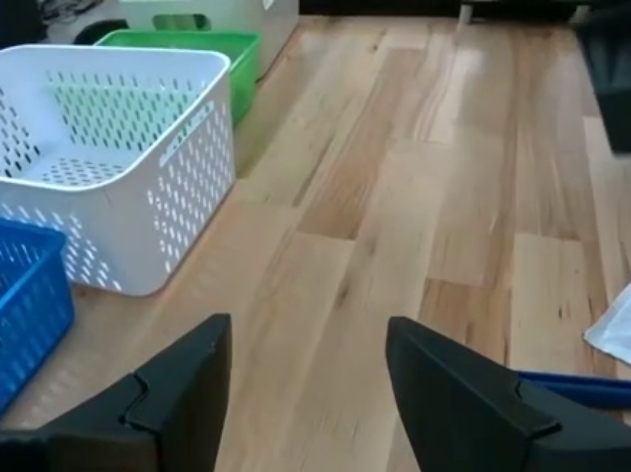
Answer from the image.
Prompt: To get the white bin at column 68, row 138 out of the picture by the longest sideways route, do I slide it right or left? Format: JSON
Response: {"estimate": "right"}

Prompt: Would shoving the white bin at column 68, row 138 leftward bring it closer to the middle of the picture? Format: JSON
Response: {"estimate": "no"}

